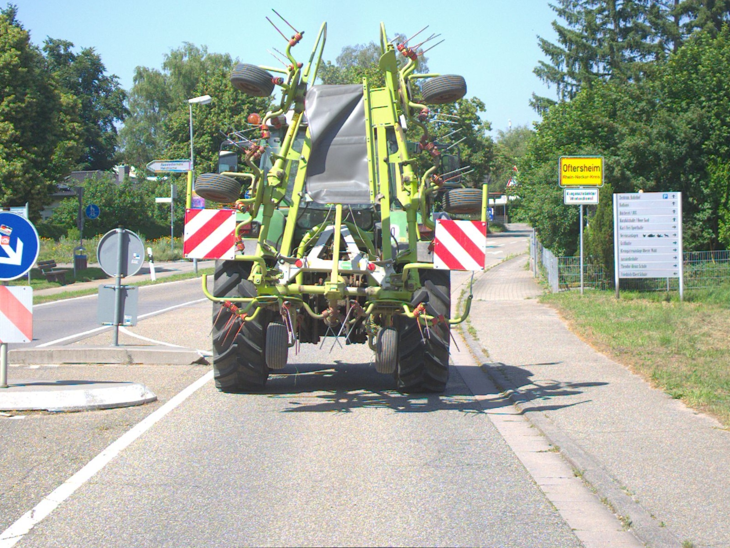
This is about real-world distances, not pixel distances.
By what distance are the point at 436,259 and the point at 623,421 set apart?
8.23 feet

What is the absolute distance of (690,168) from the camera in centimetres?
3894

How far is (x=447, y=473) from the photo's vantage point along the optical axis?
10485 mm

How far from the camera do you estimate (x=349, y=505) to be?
9072 mm

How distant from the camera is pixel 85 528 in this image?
8.50m

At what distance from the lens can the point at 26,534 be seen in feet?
26.7

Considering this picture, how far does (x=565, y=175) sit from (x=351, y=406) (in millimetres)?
26365

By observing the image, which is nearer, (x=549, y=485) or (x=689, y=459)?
(x=549, y=485)

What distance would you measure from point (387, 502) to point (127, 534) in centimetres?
174

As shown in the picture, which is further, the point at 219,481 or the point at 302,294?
the point at 302,294

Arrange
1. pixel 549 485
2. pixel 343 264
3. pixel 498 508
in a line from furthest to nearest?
pixel 343 264
pixel 549 485
pixel 498 508

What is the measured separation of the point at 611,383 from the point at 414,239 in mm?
2956

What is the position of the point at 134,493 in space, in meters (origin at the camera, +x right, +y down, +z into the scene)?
(-1.41, 1.34, 9.60)

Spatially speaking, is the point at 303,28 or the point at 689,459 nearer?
the point at 689,459

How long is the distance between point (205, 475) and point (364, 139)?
3507 millimetres

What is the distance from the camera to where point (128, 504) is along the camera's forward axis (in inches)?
362

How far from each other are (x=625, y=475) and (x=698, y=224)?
29.7 m

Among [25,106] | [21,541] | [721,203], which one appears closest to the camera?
[21,541]

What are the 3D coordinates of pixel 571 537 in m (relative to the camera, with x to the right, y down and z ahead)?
(1.09, 1.38, 8.25)

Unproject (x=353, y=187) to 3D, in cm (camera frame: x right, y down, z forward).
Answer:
(-9, -69, 1260)

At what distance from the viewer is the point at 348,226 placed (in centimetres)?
1392

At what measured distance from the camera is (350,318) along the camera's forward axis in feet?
48.1

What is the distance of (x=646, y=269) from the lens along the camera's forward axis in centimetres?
3301
